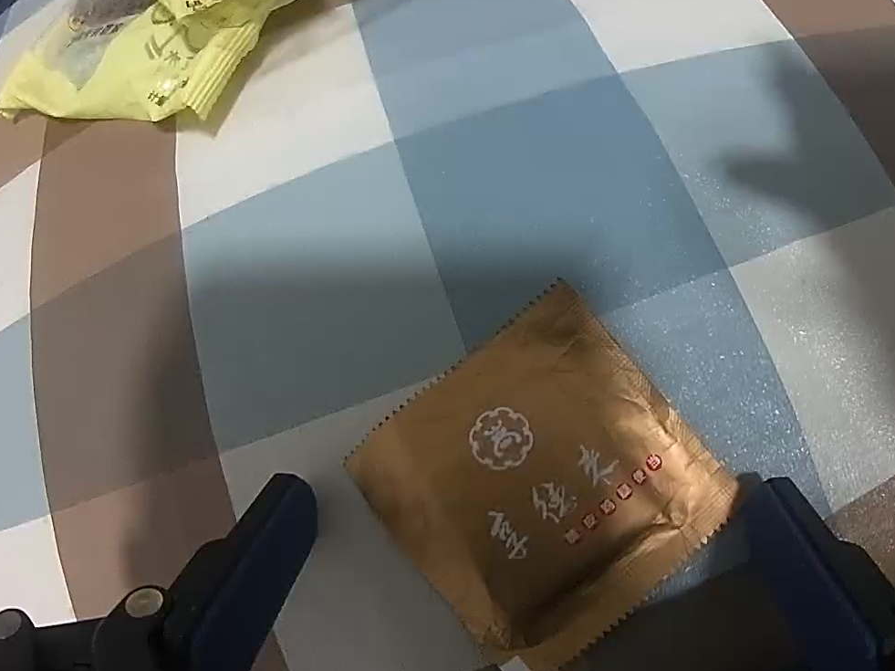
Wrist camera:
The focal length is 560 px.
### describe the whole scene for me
A square gold-brown packet with white and red markings lies on a blue, white and brown checked surface, between two dark gripper fingers. A yellow wrapper with a clear section sits at the top left. Shadows fall across the surface.

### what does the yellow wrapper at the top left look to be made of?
It looks like thin plastic film.

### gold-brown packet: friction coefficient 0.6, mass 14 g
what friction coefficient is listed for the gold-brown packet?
0.6

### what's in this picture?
A robot gripper's view of a shiny gold-brown packet on a checked cloth or cover, with a yellow wrapper in the corner.

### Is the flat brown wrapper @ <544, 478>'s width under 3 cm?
no

